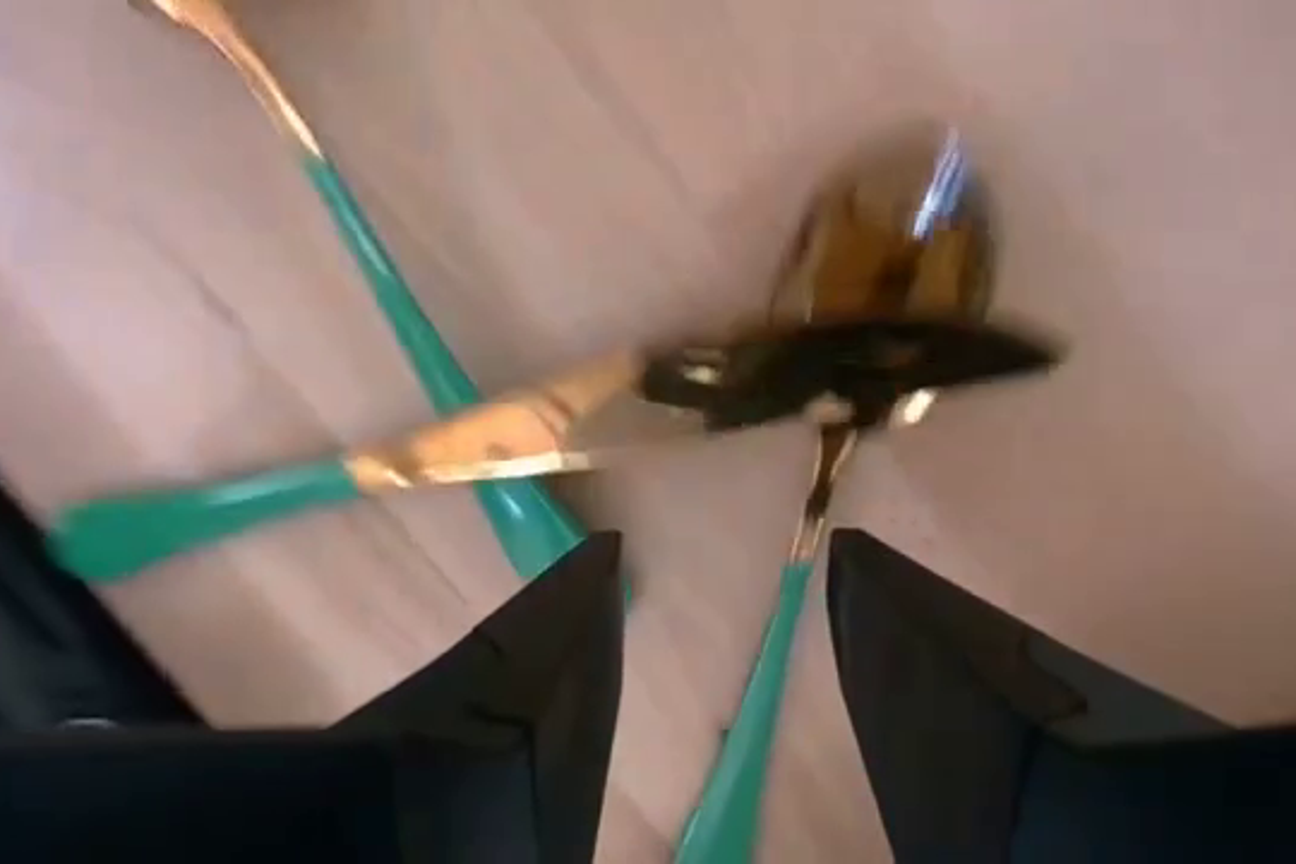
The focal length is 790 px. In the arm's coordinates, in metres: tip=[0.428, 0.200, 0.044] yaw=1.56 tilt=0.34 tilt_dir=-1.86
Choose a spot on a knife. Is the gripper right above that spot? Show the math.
Knife: pixel (486, 440)
Going straight down, the gripper lands at: (788, 480)
Error right in the image ≈ -0.056 m
Error up in the image ≈ 0.005 m
Image right, in the arm's axes = (cos(yaw), sin(yaw)) = (cos(1.56), sin(1.56)) = (0.011, 1.000)
Image up, in the arm's axes = (-sin(yaw), cos(yaw)) = (-1.000, 0.011)
Move = error right × image right + error up × image up = -0.056 × (0.011, 1.000) + 0.005 × (-1.000, 0.011) = (-0.006, -0.056) m
Goal = tip + move = (0.428, 0.200) + (-0.006, -0.056) = (0.422, 0.144) m
Distance to move = √((-0.006)² + (-0.056)²) = 0.056 m
Lined up (within 0.02 m)? 0.056 ≥ 0.02, so no
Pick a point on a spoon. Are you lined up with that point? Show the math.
Spoon: pixel (877, 253)
Going straight down, the gripper lands at: (788, 480)
Error right in the image ≈ 0.014 m
Error up in the image ≈ 0.042 m
Image right, in the arm's axes = (cos(yaw), sin(yaw)) = (cos(1.56), sin(1.56)) = (0.011, 1.000)
Image up, in the arm's axes = (-sin(yaw), cos(yaw)) = (-1.000, 0.011)
Move = error right × image right + error up × image up = 0.014 × (0.011, 1.000) + 0.042 × (-1.000, 0.011) = (-0.042, 0.014) m
Goal = tip + move = (0.428, 0.200) + (-0.042, 0.014) = (0.386, 0.214) m
Distance to move = √((-0.042)² + 0.014²) = 0.044 m
Lined up (within 0.02 m)? 0.044 ≥ 0.02, so no
